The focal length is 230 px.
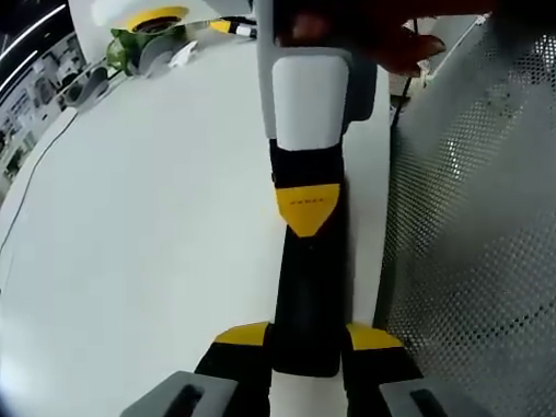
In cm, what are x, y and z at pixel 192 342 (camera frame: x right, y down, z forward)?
(-5.9, 8.5, 12.5)

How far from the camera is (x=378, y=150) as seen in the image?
0.618 ft

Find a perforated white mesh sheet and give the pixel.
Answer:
(528, 256)

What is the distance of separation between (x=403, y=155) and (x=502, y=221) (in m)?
0.113

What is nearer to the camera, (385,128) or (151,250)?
(151,250)

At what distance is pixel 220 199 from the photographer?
183 millimetres

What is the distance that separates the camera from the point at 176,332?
5.09 inches

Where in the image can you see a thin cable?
(18, 211)

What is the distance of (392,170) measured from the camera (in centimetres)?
18.4

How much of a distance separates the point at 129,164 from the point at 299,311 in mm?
249

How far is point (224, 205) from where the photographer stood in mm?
179

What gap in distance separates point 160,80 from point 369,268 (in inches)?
19.44

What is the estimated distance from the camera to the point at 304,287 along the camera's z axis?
4.79 inches

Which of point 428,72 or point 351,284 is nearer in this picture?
point 351,284

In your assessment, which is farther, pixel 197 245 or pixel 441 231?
pixel 197 245

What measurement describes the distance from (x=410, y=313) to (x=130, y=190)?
0.877ft

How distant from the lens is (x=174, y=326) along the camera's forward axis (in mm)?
131

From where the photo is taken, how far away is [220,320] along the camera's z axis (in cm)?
13.1

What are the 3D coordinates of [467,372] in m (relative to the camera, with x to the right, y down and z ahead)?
(0.093, 0.086, 0.064)
